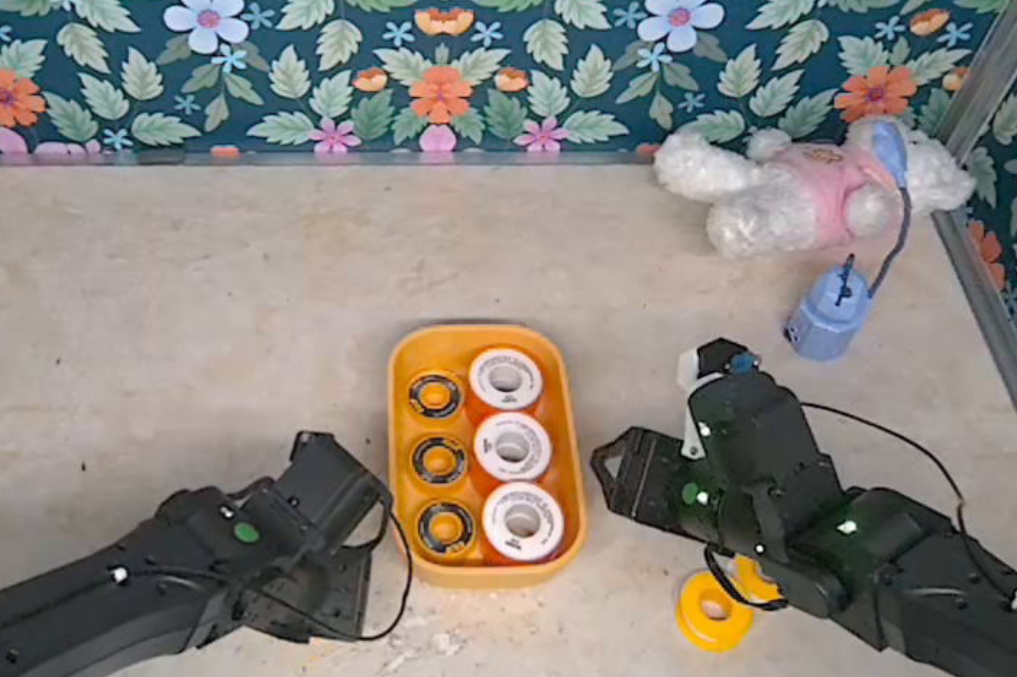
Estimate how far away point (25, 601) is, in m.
0.51
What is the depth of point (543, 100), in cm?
120.2
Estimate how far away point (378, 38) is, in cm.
113.8
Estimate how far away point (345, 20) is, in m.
1.12
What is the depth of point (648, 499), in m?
0.76
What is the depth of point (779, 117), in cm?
122.2
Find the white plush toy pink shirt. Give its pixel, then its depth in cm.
(766, 194), 105.7 cm
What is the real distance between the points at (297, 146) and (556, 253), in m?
0.34
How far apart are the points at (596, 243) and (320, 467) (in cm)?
56.9
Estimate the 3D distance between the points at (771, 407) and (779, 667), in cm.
34.0
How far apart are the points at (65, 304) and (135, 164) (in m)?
0.21
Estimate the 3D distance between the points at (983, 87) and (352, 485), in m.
0.87
